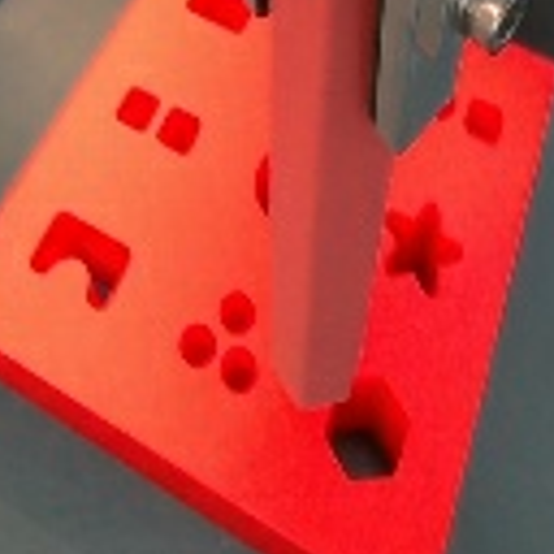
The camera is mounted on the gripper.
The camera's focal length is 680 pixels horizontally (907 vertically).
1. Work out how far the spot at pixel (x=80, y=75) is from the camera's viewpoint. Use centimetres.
41.9 centimetres.
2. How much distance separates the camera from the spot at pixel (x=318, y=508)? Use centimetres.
27.5 centimetres.
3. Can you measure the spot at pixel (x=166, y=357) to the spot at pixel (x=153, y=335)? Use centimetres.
1.0 centimetres.
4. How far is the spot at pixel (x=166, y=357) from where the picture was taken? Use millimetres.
299 millimetres.
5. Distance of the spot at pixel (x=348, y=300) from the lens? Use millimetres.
210 millimetres.
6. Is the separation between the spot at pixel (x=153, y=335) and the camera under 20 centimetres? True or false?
False.
